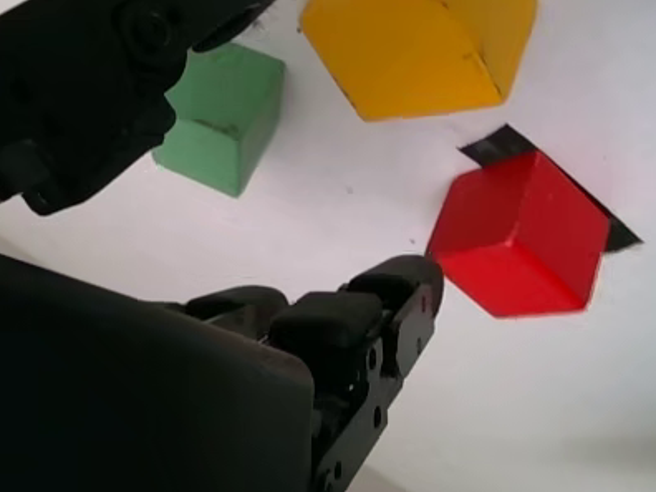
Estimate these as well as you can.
<question>Hit the green block at (x=227, y=95) sideways toward the nearest side edge of the frame. Which way is that, left or right?</question>
<answer>left</answer>
<question>If the robot clears objects from right to left in the image, which does it pick first, the red block at (x=517, y=239) or the green block at (x=227, y=95)?</question>
<answer>the red block</answer>
<question>If only the right half of the picture were kept, would the red block at (x=517, y=239) be cropped out?</question>
<answer>no</answer>
<question>If a portrait-mode effect kept the foreground crisp and blurred the background, which of the yellow block at (x=418, y=20) or the green block at (x=227, y=95) would end up sharper?</question>
<answer>the yellow block</answer>
